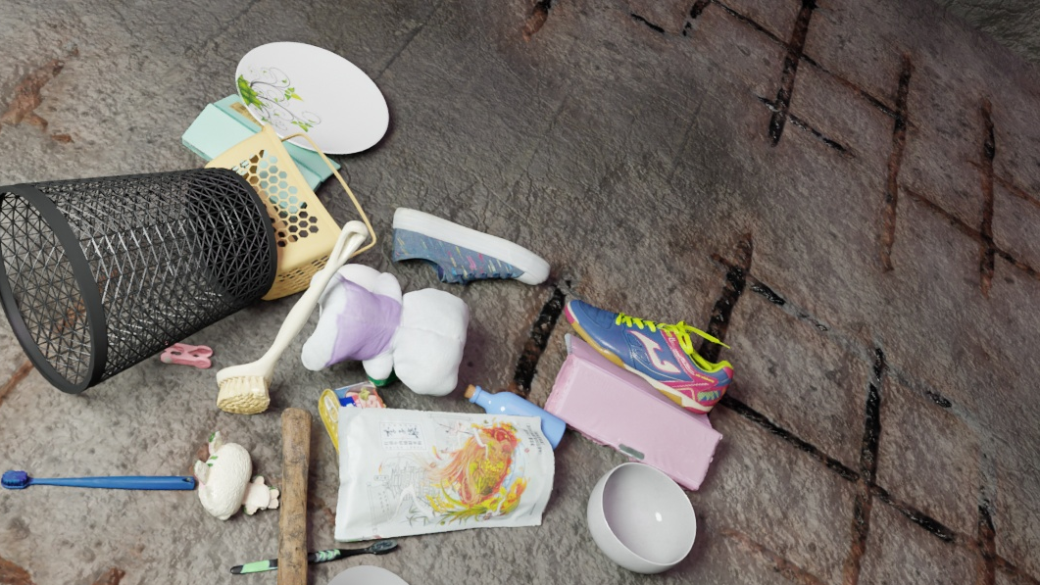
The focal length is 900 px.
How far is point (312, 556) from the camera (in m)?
0.959
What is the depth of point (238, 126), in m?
1.206
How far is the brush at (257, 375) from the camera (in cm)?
98.1
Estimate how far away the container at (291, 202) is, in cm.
112.5
